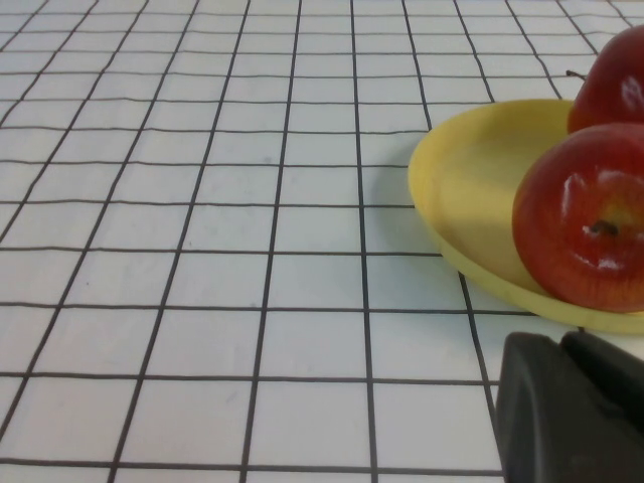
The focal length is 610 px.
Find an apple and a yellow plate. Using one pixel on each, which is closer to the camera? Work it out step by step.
Apple: pixel (578, 208), depth ~ 24.9 cm
Yellow plate: pixel (468, 166), depth ~ 37.0 cm
Depths: 24.9 < 37.0
Closer to the camera: apple
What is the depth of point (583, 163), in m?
0.25
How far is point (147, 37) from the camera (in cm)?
52.8
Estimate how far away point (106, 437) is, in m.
0.24
